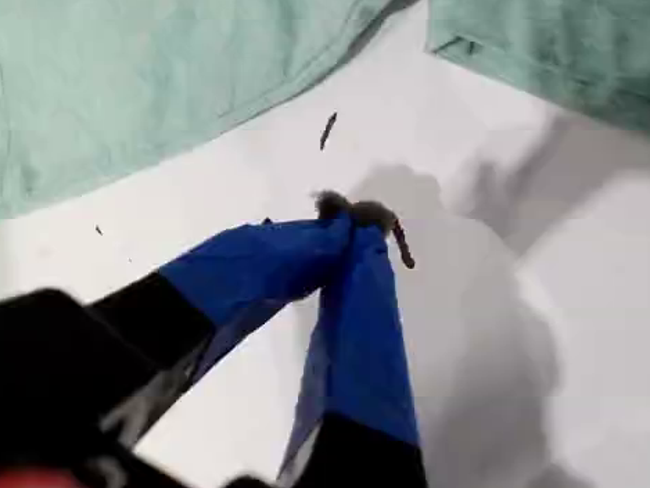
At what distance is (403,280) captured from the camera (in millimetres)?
175

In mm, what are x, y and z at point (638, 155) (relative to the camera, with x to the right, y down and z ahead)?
(67, -19, 146)

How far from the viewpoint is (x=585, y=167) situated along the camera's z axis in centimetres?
15.1

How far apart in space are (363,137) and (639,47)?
66mm

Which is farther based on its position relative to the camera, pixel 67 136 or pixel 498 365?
pixel 67 136

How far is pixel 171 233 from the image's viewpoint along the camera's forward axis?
212 millimetres

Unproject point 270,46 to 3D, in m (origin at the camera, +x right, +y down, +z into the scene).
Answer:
(-0.015, -0.053, 0.185)

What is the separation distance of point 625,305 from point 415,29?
0.081 metres

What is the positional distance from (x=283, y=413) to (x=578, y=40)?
0.128m

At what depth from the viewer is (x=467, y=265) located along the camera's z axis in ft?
0.547

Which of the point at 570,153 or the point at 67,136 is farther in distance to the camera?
the point at 67,136

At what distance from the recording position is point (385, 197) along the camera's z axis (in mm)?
175

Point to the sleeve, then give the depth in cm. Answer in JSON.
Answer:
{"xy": [586, 28], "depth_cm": 14.7}

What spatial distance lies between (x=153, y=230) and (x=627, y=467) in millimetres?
148

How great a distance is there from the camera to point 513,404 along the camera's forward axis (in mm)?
165

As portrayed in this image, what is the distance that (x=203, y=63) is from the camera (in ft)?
0.650

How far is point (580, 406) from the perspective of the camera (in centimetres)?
15.8
